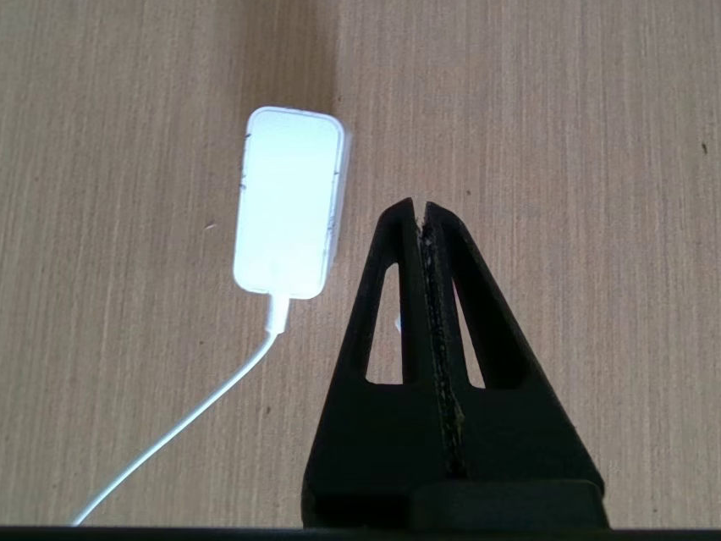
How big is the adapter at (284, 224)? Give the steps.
Physical size: about 5.3 cm
Edge pixels: (276, 291), (299, 111)
Size in the image = sqrt((299 - 276)^2 + (291 - 111)^2) = 181 px
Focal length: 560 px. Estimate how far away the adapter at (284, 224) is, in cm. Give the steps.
Depth = focal length * physical size / size in the image = 560 * 5.3 / 181 = 16.4 cm
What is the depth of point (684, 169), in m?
0.217
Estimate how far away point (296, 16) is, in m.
0.221
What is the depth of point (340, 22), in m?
0.221
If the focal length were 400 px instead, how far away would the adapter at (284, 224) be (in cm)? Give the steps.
Depth = focal length * physical size / size in the image = 400 * 5.3 / 181 = 11.7 cm
